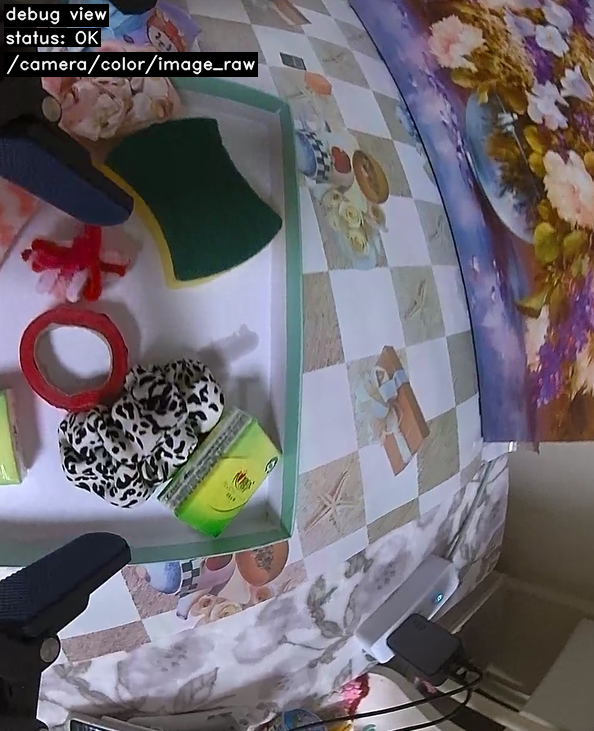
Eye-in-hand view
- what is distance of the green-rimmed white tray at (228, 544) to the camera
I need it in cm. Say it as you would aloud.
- nineteen centimetres
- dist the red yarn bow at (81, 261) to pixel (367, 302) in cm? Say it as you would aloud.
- twenty centimetres
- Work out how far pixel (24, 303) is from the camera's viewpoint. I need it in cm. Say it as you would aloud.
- sixteen centimetres
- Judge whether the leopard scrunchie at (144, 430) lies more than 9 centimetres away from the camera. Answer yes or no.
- yes
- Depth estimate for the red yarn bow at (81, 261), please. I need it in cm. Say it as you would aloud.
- fifteen centimetres
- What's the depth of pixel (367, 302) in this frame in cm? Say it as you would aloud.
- twenty-eight centimetres
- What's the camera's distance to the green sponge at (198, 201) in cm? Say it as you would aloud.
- eighteen centimetres
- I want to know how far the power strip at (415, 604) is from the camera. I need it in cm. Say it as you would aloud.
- twenty-eight centimetres
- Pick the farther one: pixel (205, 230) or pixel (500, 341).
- pixel (500, 341)
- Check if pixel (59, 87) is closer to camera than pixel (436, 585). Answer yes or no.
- yes
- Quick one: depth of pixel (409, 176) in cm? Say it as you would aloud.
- thirty-two centimetres
